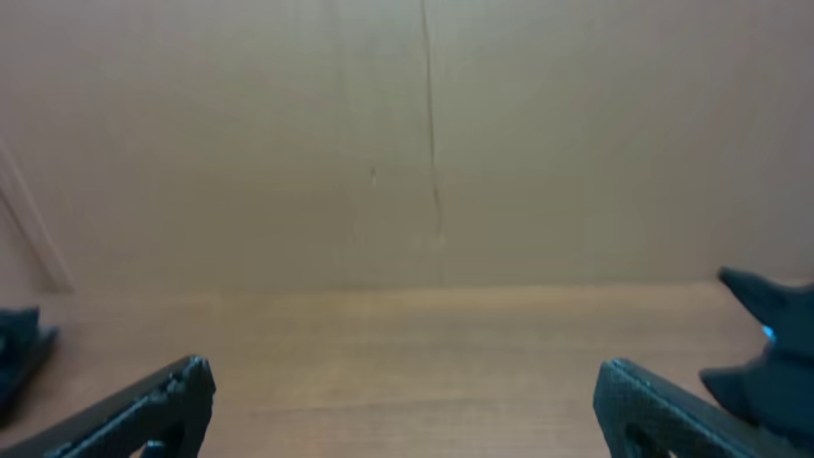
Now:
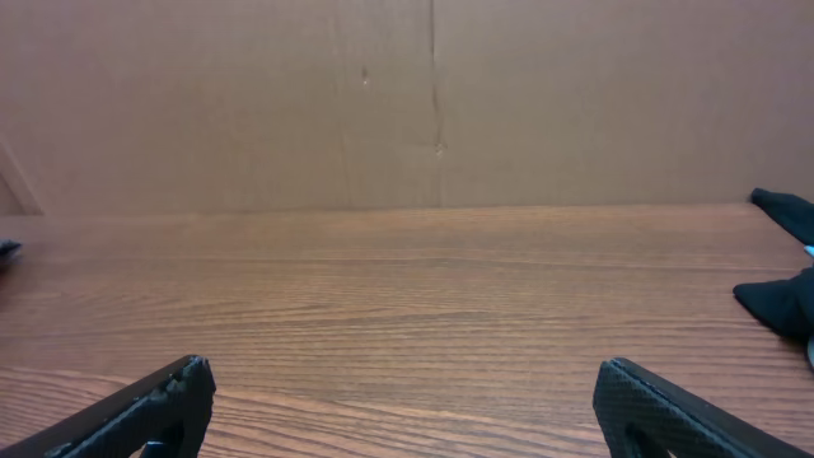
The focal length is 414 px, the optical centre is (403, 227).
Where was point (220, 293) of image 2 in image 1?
[249, 378]
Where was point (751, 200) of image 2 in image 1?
[718, 277]
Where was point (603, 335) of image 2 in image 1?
[589, 419]
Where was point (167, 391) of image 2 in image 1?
on the gripper
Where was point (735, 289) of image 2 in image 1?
[701, 373]
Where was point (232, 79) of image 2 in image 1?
[254, 176]
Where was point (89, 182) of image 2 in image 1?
[119, 263]
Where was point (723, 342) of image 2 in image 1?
hidden
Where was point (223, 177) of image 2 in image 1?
[243, 259]
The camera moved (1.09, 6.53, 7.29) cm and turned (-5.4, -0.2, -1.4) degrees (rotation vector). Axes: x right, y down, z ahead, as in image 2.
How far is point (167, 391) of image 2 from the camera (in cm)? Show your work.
In image 1: it moves with the camera, so can't triangulate
Depth: about 7.7 cm
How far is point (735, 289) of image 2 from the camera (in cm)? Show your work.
In image 1: (701, 373)
Lens distortion: small
With the camera's turn undone = (701, 373) rotated by (5.4, 0.2, 1.4) degrees = (691, 338)
Parallax in y = 338 - 289 = 49 px
Pixels from centre = 338 - 227 = 111 px
Depth = (focal length * move down - pixels from centre * move ahead) / parallax = (414 * 6.53 - 111 * 7.29) / 49 = (2703.42 - 809.19) / 49 = 1894.23 / 49 = 38.7 cm
